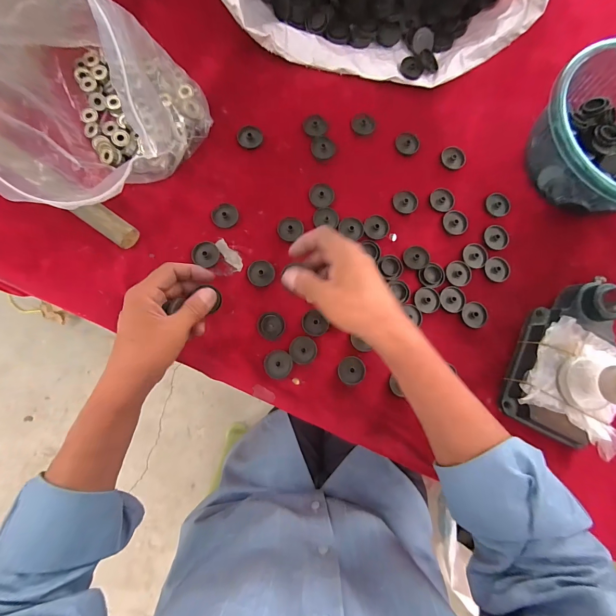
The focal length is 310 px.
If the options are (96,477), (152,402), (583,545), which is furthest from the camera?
(152,402)

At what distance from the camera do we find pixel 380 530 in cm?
33.6

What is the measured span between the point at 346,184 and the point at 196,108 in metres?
0.209

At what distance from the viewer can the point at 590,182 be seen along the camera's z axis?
0.357 meters

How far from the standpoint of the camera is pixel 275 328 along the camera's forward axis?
378 millimetres

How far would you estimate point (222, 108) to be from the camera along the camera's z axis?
42.4 centimetres

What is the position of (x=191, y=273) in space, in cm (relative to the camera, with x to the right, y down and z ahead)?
(-12.6, -3.7, 33.7)

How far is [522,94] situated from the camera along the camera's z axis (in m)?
0.454

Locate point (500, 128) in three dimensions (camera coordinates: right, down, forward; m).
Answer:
(0.277, -0.257, 0.448)

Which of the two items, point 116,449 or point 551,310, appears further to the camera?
point 551,310

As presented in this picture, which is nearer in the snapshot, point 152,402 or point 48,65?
point 48,65

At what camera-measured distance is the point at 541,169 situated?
16.81 inches

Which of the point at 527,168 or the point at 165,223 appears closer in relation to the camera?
the point at 165,223

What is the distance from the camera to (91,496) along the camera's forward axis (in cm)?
29.7

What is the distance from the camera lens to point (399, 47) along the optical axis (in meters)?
0.454

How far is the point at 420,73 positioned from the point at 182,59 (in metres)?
0.334

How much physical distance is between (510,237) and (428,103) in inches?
8.79

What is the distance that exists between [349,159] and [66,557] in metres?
0.524

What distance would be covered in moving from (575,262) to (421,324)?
239 mm

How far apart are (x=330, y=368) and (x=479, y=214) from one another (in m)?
0.294

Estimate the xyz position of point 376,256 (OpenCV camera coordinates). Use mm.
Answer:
(88, -67, 402)

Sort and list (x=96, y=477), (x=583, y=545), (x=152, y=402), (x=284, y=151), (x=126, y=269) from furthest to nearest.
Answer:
(x=152, y=402) → (x=284, y=151) → (x=126, y=269) → (x=96, y=477) → (x=583, y=545)

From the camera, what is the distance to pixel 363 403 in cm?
37.5
